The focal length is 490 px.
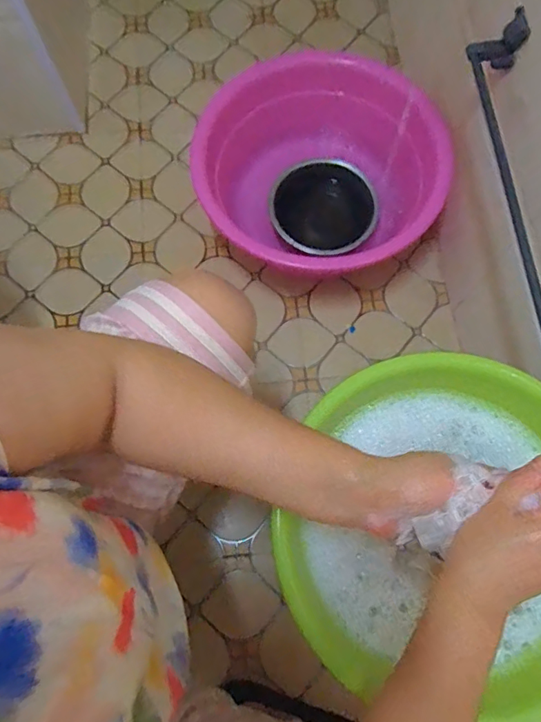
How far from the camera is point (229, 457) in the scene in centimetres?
38.0

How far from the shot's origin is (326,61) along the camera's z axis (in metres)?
0.92

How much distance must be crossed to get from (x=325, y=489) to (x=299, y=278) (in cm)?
64.4

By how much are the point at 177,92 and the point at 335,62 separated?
366 mm

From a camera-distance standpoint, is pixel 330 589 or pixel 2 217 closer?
pixel 330 589

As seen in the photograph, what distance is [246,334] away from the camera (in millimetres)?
479

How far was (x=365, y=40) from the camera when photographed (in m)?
1.11

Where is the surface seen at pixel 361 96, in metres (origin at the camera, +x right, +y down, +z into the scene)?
(0.178, -0.516, 0.976)

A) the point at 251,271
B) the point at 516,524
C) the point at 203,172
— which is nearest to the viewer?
the point at 516,524

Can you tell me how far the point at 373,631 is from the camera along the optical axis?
472mm

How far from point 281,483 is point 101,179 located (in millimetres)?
885

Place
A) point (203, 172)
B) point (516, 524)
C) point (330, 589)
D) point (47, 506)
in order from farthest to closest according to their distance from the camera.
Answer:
point (203, 172) > point (330, 589) > point (516, 524) > point (47, 506)

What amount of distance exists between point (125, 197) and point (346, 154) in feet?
1.53

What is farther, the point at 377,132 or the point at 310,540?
the point at 377,132

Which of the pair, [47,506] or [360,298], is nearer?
[47,506]

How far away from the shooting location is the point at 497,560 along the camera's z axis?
0.35 meters

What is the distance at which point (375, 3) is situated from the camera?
1135 mm

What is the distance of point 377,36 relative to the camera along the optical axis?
3.704ft

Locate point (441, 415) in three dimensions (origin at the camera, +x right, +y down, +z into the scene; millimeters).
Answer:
(192, 62, 544)

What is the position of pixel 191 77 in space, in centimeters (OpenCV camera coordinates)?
(-17.2, -61.6, 109.2)

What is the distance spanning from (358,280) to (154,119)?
564mm

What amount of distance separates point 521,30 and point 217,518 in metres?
0.83

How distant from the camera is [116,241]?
3.279 feet
